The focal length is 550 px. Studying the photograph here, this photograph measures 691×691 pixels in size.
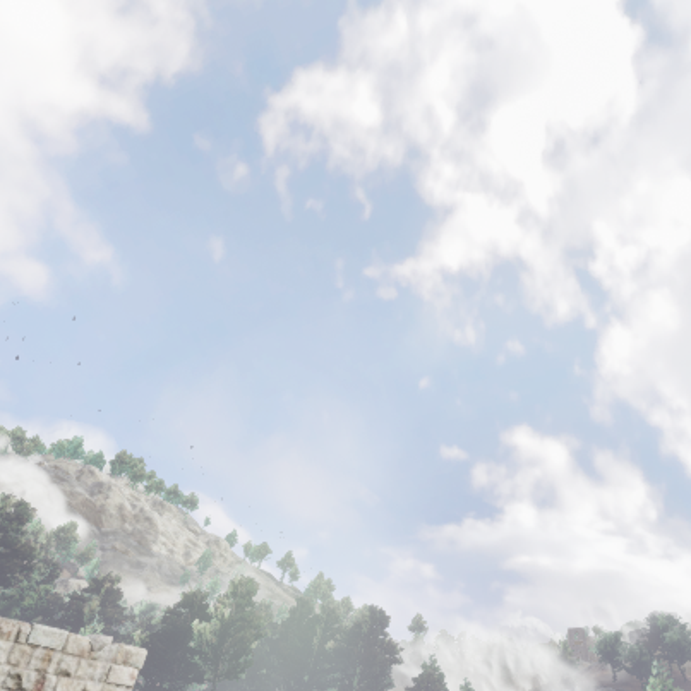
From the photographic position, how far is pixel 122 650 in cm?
1320

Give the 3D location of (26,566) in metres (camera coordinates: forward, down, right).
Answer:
(50.41, 20.03, -27.62)

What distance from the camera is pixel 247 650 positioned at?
147ft

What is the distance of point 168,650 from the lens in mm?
45348

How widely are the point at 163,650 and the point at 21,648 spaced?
39.1 m

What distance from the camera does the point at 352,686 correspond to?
62225 mm

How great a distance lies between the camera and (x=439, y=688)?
68968mm

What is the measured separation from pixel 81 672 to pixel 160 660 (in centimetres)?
3830

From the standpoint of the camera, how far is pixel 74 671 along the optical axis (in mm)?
12420

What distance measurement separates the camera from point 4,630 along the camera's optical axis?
39.0 ft

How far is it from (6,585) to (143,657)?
45.2 m

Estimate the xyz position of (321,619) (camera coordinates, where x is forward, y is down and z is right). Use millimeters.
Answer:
(65087, 33972, -2470)

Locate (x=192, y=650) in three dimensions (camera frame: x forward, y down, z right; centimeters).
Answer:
(4597, 2610, -1247)

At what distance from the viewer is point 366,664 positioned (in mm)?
61593

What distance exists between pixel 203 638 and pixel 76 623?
17.4m

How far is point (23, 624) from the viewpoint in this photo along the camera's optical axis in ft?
39.8
